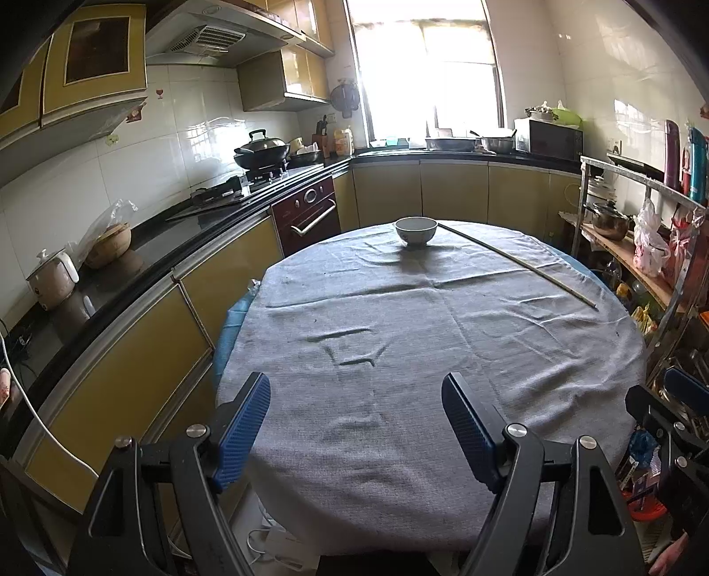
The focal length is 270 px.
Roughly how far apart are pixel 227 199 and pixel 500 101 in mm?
2122

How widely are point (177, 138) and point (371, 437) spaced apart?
4.554 ft

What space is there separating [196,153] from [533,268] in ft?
4.79

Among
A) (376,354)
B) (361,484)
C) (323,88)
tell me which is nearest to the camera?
(361,484)

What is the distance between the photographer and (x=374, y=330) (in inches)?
17.76

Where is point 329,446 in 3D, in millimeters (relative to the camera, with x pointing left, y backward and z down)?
(29, -288, 167)

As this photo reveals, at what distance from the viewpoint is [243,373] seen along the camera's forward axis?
397mm

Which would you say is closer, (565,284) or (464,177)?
(565,284)

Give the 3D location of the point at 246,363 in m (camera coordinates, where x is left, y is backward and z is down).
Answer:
(0.178, -0.417, 0.096)

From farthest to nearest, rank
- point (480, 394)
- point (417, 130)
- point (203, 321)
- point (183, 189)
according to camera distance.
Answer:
point (417, 130) → point (183, 189) → point (203, 321) → point (480, 394)

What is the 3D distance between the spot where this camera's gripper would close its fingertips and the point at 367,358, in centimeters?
27.4

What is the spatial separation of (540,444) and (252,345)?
0.46 m

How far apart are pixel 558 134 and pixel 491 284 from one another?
1.64m

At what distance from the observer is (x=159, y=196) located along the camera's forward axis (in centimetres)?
88.1

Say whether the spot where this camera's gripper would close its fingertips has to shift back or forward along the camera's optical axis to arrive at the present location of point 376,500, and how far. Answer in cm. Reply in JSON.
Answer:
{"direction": "forward", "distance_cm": 9.6}

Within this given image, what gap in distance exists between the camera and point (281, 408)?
342 millimetres

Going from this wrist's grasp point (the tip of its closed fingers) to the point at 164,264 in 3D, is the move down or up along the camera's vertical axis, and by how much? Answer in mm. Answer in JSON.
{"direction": "up", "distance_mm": 117}

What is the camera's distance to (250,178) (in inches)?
45.41

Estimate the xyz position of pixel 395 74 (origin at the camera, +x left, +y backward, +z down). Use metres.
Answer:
(-0.334, -1.591, -1.847)

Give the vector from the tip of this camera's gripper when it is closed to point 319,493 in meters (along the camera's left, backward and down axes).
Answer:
(0.037, -0.108, 0.166)

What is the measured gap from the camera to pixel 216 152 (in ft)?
3.80

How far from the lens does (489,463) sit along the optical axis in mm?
66

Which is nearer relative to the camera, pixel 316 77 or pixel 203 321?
pixel 203 321

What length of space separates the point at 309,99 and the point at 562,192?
5.784 feet

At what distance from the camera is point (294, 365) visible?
1.333 ft

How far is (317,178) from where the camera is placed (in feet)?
3.68

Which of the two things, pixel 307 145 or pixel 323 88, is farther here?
pixel 307 145
